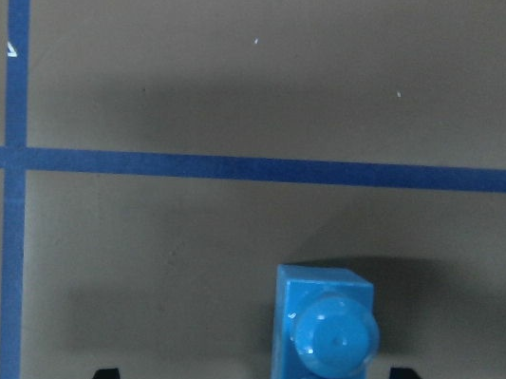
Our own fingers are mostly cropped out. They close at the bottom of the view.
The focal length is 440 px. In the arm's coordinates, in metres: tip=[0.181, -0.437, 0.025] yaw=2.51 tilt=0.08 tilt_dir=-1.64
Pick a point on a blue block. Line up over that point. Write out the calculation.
Blue block: pixel (326, 327)
Where the gripper would land: (255, 352)
Offset right in the image ≈ 0.019 m
Offset up in the image ≈ 0.029 m
Image right, in the arm's axes = (cos(yaw), sin(yaw)) = (cos(2.51), sin(2.51)) = (-0.807, 0.590)
Image up, in the arm's axes = (-sin(yaw), cos(yaw)) = (-0.590, -0.807)
Move = offset right × image right + offset up × image up = 0.019 × (-0.807, 0.590) + 0.029 × (-0.590, -0.807) = (-0.032, -0.012) m
New position = tip + move = (0.181, -0.437) + (-0.032, -0.012) = (0.149, -0.449) m
Length of the move = √((-0.032)² + (-0.012)²) = 0.034 m
Lined up before moving (within 0.02 m)? 0.034 ≥ 0.02, so no
